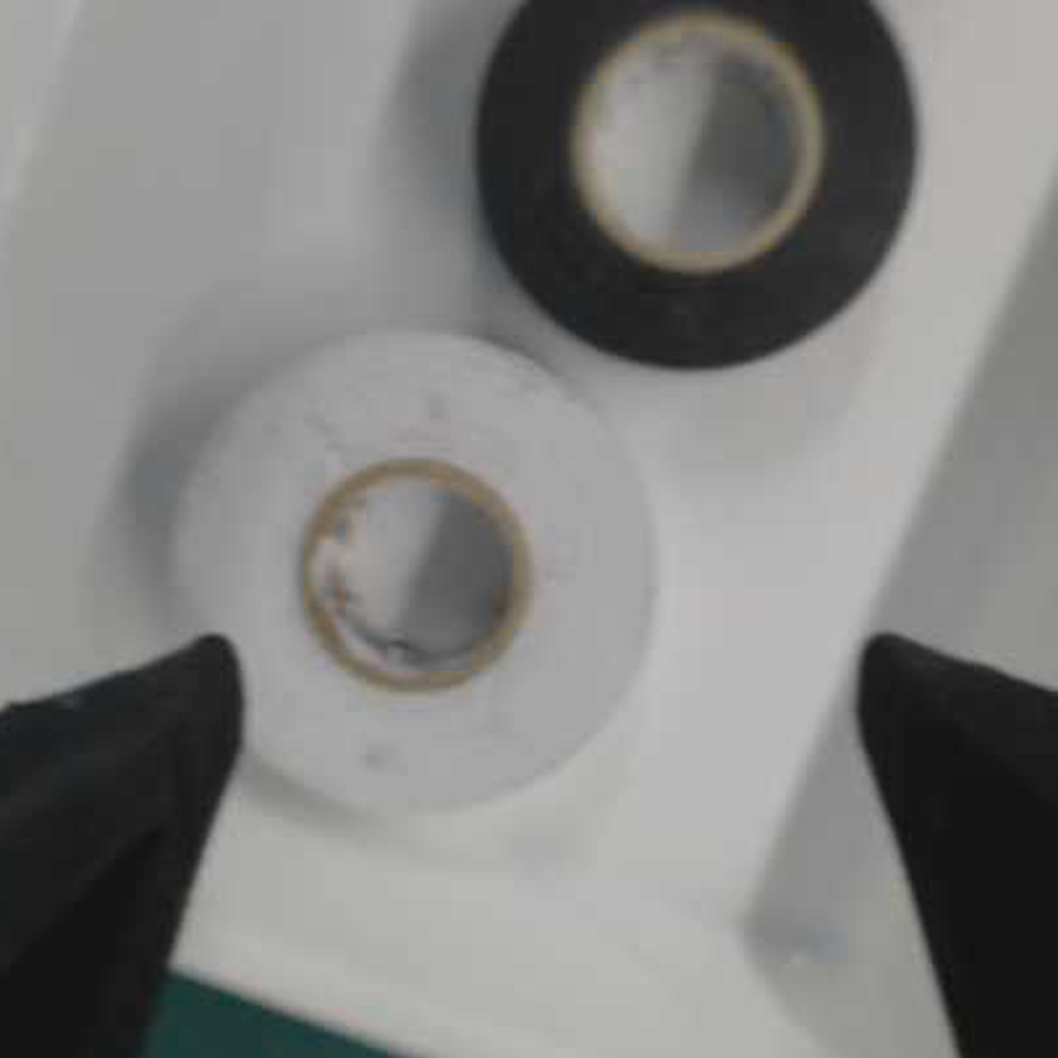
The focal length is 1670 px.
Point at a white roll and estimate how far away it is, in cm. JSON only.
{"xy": [417, 538], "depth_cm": 28.2}
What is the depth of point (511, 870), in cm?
28.8
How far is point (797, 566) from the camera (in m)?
0.282
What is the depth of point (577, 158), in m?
0.252
